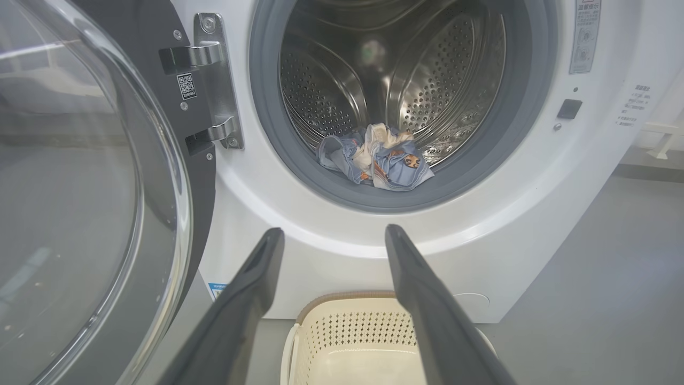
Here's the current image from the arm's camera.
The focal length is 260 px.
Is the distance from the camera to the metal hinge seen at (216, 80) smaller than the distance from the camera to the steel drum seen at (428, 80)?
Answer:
yes
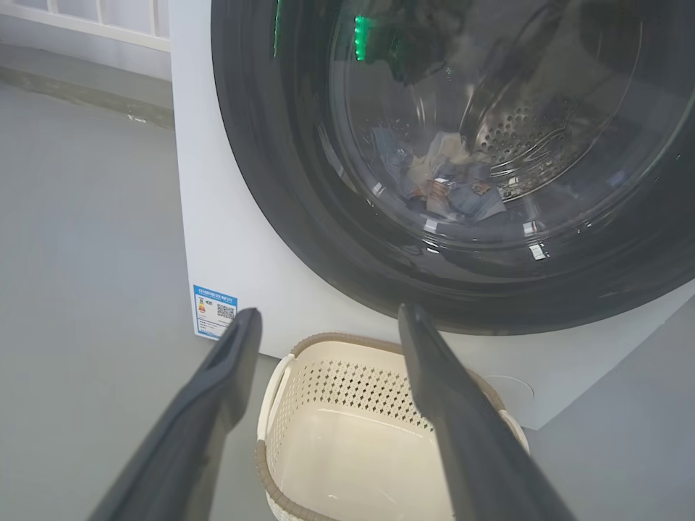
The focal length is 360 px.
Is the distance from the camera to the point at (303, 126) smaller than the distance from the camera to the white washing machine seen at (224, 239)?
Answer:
yes
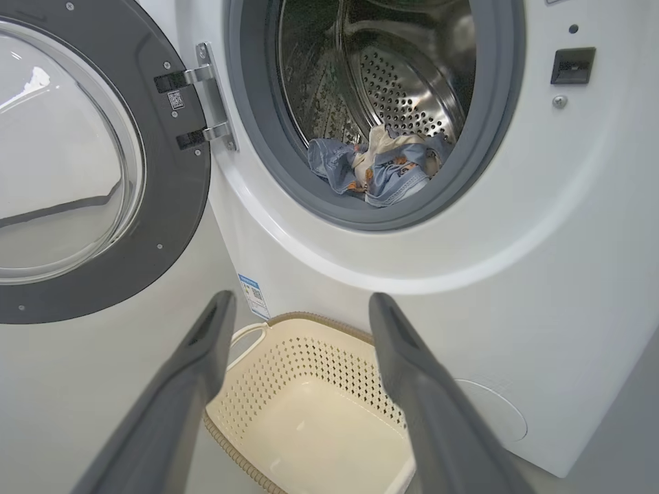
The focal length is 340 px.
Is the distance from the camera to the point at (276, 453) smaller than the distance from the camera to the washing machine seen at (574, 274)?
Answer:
no
